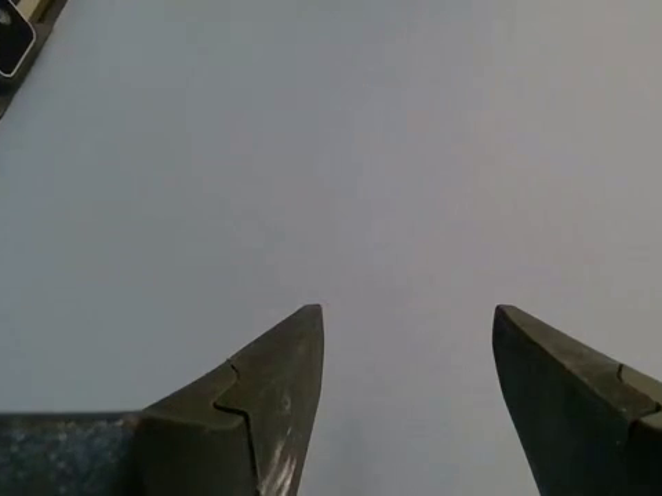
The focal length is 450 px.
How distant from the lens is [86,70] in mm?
293

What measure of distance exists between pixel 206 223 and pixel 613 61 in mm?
283

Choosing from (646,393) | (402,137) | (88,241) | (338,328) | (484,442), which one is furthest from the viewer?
(402,137)

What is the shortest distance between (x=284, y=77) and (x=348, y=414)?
0.21m

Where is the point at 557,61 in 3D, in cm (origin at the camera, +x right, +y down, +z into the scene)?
(15.3, -12.6, 28.6)

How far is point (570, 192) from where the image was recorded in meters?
0.24

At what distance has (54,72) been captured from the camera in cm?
29.4

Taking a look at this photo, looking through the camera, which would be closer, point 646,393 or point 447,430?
point 646,393

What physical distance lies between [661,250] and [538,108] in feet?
0.36

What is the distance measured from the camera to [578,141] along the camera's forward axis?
0.834 feet

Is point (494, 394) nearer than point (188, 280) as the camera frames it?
Yes

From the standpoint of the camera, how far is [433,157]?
9.92 inches

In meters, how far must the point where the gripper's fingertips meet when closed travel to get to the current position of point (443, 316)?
0.11

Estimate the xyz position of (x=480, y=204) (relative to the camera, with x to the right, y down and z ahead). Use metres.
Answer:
(0.082, -0.024, 0.237)

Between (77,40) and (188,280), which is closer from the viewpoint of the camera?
(188,280)

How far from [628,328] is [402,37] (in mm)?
228

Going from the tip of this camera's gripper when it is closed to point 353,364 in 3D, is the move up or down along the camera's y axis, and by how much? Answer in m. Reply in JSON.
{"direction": "down", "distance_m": 0.034}

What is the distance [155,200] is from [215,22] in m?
0.15

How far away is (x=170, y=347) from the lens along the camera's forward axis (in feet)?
0.68

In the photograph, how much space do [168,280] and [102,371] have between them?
0.05 meters

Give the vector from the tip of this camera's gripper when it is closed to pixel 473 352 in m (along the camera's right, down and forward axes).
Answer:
(0.046, 0.029, 0.093)

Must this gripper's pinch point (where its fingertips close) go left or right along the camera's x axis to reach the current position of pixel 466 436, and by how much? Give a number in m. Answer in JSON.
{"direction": "right", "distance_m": 0.038}

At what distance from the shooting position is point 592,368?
2.70 inches

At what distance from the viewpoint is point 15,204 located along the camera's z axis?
248 mm

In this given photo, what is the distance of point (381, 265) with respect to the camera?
8.77 inches

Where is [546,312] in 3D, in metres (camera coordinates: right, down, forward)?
(0.105, 0.031, 0.207)

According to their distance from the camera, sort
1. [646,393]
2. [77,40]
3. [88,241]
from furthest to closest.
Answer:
[77,40] > [88,241] > [646,393]
